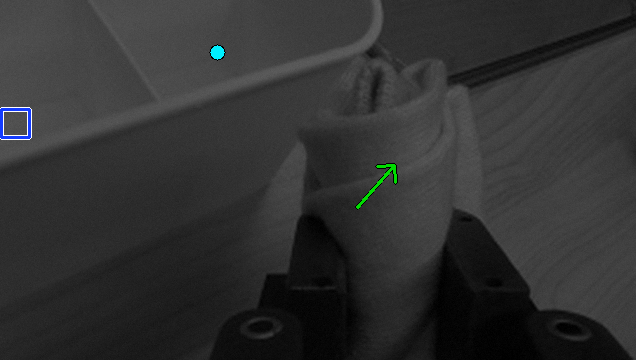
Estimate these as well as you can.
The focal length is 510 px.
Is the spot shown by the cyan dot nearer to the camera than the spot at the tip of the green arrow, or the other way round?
The spot at the tip of the green arrow.

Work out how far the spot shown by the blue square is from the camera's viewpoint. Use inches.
6.4 inches.

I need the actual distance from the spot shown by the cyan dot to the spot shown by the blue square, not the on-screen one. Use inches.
3.0 inches.

